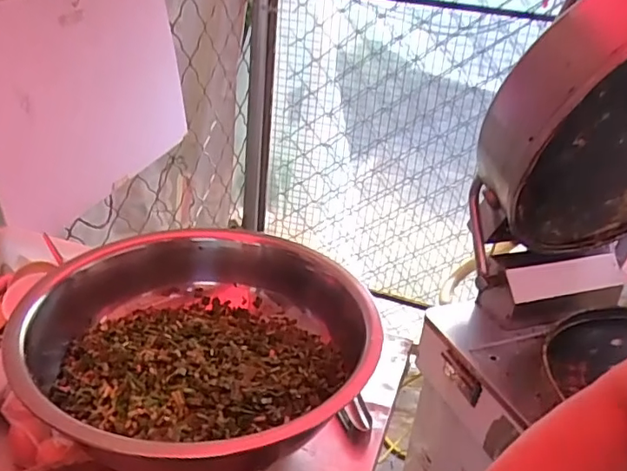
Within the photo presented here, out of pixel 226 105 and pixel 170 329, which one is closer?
pixel 170 329

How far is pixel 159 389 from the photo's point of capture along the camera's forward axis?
60.0cm

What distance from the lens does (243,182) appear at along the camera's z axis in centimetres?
195.8

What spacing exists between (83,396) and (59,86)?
83.2 centimetres

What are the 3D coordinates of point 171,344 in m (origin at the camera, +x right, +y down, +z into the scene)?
(-0.170, 0.131, 0.670)

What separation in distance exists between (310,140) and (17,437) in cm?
134.7

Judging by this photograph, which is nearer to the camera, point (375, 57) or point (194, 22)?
point (194, 22)

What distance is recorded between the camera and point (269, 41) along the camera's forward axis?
69.54 inches

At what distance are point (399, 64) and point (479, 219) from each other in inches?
24.35

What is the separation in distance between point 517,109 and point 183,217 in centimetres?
101.6

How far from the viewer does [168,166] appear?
5.107 feet

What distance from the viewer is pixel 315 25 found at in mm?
1704

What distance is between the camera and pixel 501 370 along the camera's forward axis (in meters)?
1.124

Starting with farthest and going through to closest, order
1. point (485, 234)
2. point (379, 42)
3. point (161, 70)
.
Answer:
point (379, 42) > point (161, 70) > point (485, 234)

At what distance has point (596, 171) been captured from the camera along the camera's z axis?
1.036 m

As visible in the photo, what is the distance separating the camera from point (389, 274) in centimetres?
196.8

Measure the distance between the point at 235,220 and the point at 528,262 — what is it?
3.563 ft

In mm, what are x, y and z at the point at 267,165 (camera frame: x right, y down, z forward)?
(-159, -244, 1948)

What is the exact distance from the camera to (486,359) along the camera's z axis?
1.149 m

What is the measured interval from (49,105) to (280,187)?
2.871ft

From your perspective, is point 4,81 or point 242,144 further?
point 242,144

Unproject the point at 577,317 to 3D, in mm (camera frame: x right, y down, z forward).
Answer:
(577, 180, 1216)

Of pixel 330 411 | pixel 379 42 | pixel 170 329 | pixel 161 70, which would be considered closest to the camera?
pixel 330 411
